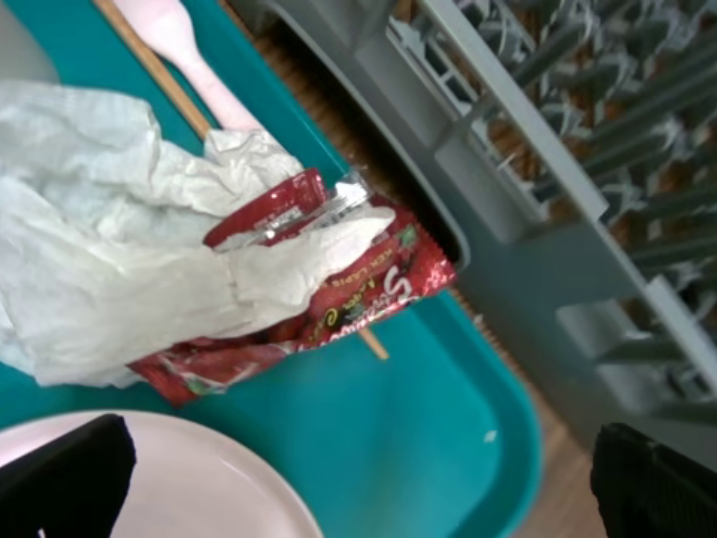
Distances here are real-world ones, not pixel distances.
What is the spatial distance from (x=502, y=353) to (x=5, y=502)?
0.229 metres

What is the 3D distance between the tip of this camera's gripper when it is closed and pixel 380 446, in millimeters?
146

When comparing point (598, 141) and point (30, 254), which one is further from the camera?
point (598, 141)

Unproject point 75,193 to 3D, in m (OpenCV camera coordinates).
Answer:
(-0.112, -0.030, 0.193)

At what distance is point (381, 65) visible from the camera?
195 mm

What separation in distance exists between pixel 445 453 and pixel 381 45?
7.45 inches

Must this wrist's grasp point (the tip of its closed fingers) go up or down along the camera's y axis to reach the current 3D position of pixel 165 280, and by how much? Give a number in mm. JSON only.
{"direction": "up", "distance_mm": 30}

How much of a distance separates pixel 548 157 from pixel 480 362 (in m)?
0.117

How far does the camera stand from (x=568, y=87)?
0.274 m

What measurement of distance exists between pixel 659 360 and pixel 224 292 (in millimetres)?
165

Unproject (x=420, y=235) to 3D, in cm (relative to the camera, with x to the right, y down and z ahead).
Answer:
(2.4, -1.3, 18.7)

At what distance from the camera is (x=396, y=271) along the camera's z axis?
18.4 cm

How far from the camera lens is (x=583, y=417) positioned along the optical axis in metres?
0.244

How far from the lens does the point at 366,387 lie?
0.234m

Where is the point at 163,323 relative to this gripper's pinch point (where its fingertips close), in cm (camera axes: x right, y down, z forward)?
(-6.9, -1.5, 7.6)

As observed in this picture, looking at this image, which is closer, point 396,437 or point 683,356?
point 683,356

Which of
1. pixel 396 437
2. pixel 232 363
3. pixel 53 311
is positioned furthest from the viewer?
pixel 396 437

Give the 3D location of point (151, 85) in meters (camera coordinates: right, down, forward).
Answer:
(-0.096, -0.085, 0.226)

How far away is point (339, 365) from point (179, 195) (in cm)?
10.5

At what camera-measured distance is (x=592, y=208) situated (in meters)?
0.162

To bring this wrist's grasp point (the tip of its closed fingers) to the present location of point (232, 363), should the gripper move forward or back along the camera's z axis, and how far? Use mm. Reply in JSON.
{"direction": "forward", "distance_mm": 97}

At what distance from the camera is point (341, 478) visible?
22.5cm

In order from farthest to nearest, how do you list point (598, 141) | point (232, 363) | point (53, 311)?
point (598, 141) > point (232, 363) > point (53, 311)

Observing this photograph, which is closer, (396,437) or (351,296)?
(351,296)

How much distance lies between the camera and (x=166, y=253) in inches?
7.39

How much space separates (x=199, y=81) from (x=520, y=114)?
14.8 cm

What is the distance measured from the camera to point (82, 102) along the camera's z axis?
18.2 centimetres
